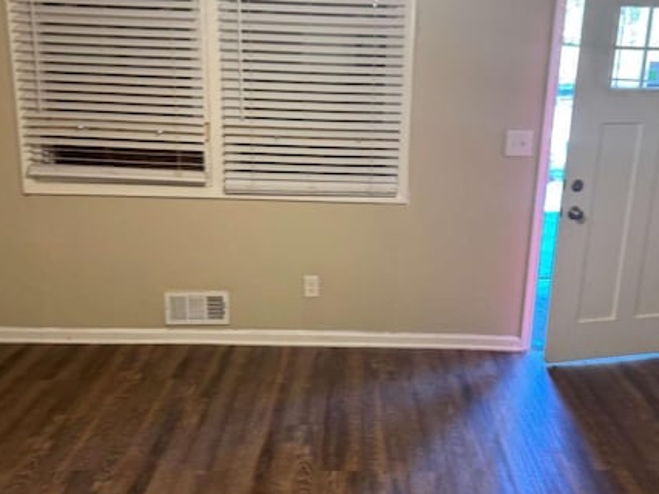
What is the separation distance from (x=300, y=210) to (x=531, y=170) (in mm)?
1292

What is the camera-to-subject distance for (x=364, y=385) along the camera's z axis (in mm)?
3216

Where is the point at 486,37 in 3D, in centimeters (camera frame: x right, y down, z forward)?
(82, -108, 321)

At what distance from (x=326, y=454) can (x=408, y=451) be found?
35 centimetres

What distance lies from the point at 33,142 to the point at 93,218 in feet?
1.61

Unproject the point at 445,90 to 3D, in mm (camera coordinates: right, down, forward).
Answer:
(615, -828, 3283)

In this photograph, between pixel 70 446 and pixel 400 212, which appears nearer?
pixel 70 446

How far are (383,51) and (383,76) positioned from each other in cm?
12

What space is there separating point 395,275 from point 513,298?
0.69 m

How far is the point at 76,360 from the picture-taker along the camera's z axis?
3.46 m

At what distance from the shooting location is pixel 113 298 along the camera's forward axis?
3.63m

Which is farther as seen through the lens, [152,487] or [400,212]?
[400,212]

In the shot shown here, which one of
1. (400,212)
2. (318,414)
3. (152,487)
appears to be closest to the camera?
(152,487)

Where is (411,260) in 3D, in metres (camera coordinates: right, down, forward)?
(0.47, 0.08, 3.53)

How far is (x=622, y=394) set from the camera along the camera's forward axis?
3124 mm

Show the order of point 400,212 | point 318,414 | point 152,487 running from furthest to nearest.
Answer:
point 400,212 > point 318,414 > point 152,487

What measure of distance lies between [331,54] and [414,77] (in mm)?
451

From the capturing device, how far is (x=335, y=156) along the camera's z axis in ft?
11.2

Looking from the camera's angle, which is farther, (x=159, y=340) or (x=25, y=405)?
(x=159, y=340)

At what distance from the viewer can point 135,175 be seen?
3440 millimetres

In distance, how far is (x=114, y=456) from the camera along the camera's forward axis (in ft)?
8.56

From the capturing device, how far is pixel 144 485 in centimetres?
242

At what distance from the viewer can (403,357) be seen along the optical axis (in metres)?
3.54
